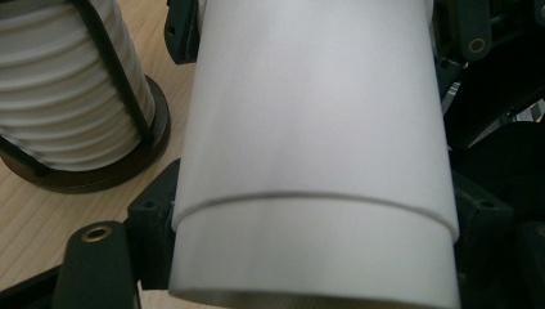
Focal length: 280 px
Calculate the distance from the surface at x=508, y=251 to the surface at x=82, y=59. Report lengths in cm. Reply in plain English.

It comes to 16.6 cm.

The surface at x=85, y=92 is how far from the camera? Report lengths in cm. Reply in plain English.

Estimated at 13.3 cm.

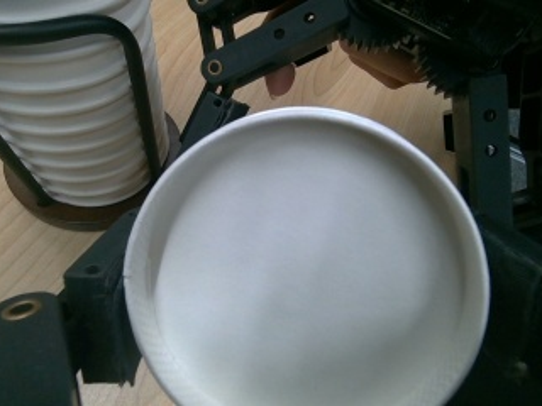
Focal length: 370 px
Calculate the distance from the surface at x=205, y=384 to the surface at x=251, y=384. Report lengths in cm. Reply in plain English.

It comes to 0.9 cm.

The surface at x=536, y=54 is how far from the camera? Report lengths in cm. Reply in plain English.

Estimated at 10.7 cm.

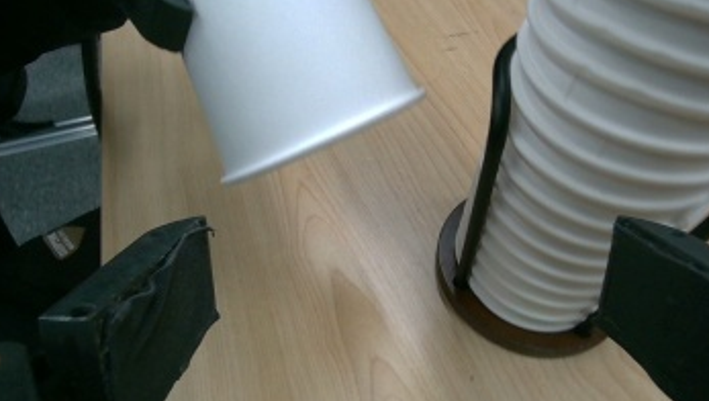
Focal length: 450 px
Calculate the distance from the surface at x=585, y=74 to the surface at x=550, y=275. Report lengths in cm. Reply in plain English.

It comes to 9.3 cm.

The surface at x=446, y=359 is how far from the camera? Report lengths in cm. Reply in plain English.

Estimated at 22.5 cm.

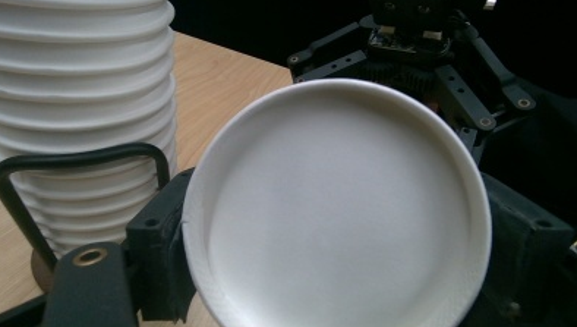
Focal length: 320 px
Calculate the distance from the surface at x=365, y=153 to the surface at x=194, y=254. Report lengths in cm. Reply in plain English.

It comes to 4.6 cm.

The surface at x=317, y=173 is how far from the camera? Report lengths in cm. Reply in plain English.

Estimated at 7.7 cm.

